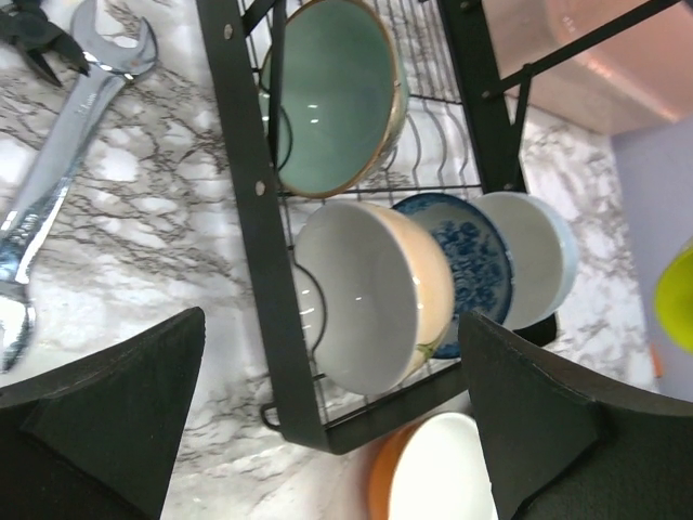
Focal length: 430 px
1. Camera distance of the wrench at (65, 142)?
Estimated at 9 inches.
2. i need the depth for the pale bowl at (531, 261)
Roughly 14 inches.
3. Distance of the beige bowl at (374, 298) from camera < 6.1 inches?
No.
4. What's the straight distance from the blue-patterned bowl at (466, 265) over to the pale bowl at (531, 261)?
My estimate is 2 inches.
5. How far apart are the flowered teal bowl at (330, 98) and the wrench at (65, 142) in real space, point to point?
It comes to 6 inches.
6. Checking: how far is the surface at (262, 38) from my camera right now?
About 13 inches from the camera.
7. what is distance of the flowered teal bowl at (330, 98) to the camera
The depth is 11 inches.
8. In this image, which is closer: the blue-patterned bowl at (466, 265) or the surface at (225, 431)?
It's the surface at (225, 431).
